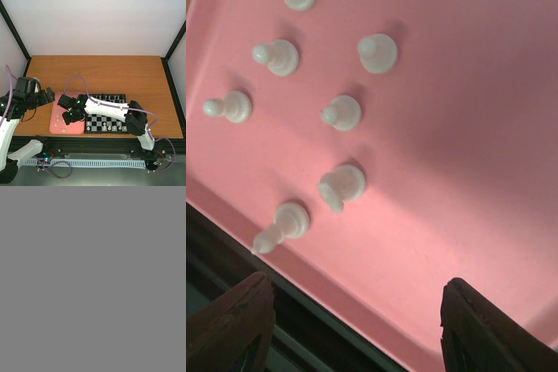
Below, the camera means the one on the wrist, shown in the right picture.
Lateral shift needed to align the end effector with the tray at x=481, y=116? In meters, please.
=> 0.049 meters to the right, more or less.
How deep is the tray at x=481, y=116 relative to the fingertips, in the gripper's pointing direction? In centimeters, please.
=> Roughly 5.4 centimeters ahead of the tips.
